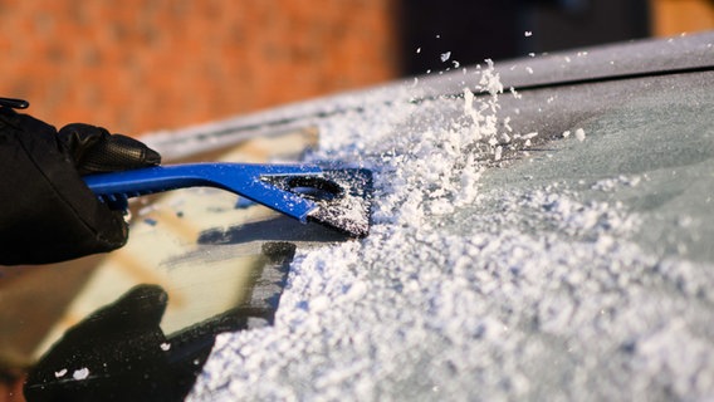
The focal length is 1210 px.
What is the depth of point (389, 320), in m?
0.709
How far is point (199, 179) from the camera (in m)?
0.856
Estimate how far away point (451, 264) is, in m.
0.738
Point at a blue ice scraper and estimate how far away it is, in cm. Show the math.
Location: (258, 186)
Edge pixels: (87, 176), (368, 199)
Span in the image = √((368 - 87)² + (199 - 176)²) = 282 px
True span ≈ 20.0 cm
Depth = focal length × true span / span in the image = 1210 × 20.0 / 282 = 85.8 cm
